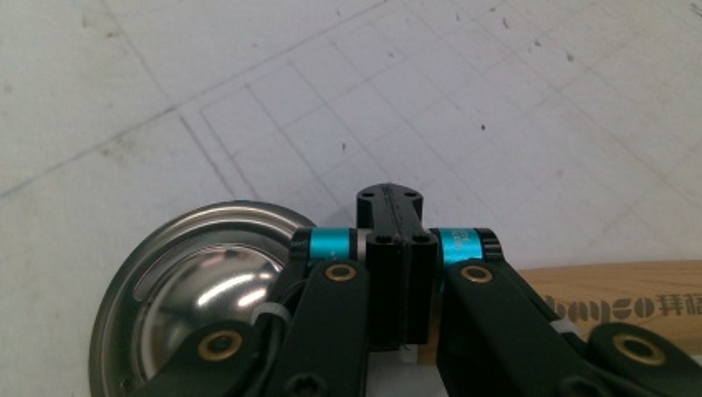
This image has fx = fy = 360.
depth reading for the steel bowl seen at (194,290): 91 mm
viewer distance to the handle seen at (611,301): 85 mm
estimated depth of pixel (76,373): 96 mm
far object pixel (408,245) vs pixel (249,20): Pixel (249,20)
pixel (565,143) depth: 132 mm
closer: pixel (136,300) or pixel (343,146): Pixel (136,300)
range to pixel (351,176): 123 mm
the steel bowl seen at (194,290)–the handle seen at (611,301) distance: 102 mm
